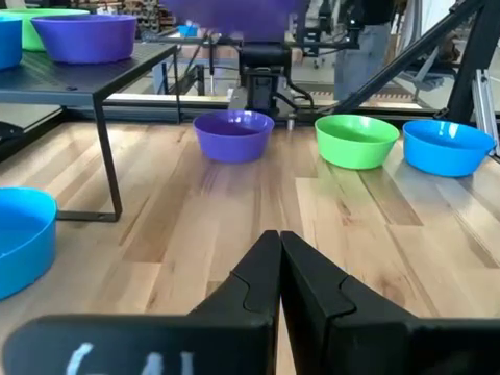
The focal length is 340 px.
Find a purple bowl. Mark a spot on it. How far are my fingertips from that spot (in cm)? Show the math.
Where the fingertips would meet: at (284, 249), depth ≈ 11.0 cm
Purple bowl: at (88, 38), depth ≈ 37.6 cm
Forward = object depth - fingertip depth = 37.6 - 11.0 = 26.6 cm
Right of the fingertips ≈ -19.6 cm
Down from the fingertips ≈ -19.1 cm
Straight-line distance = sqrt(forward^2 + right^2 + down^2) = sqrt(26.6^2 + (-19.6)^2 + (-19.1)^2) = 38.2 cm
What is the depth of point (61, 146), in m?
0.519
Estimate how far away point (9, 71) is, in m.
0.351
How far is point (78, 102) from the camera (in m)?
0.291
